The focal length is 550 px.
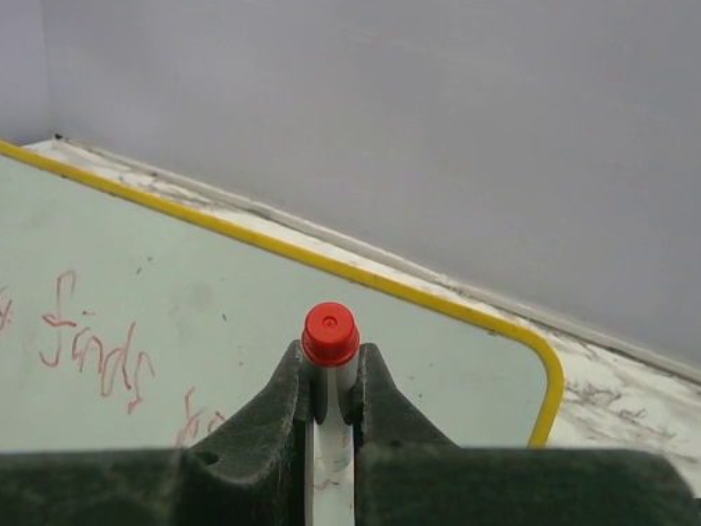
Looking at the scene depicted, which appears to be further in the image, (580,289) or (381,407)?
(580,289)

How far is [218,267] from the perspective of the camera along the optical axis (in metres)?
0.229

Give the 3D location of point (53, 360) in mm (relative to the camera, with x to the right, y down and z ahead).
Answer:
(-131, 43, 239)

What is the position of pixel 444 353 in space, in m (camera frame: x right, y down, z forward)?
(0.036, 0.034, 0.204)

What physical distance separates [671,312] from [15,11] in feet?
2.896

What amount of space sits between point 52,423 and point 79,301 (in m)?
0.054

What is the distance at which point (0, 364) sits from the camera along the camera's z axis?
0.800ft

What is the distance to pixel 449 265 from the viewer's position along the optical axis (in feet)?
2.166

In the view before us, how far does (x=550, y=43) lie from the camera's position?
53.5cm

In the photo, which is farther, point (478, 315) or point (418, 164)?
point (418, 164)

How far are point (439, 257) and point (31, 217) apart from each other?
19.02 inches

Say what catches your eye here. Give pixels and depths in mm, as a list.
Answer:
- marker [329,344]: 100 mm

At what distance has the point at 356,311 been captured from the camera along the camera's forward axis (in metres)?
0.213

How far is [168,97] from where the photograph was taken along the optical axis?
0.730m

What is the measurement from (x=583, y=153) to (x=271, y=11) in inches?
15.02

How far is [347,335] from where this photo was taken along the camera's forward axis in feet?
0.329

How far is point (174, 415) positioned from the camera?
22.4 cm
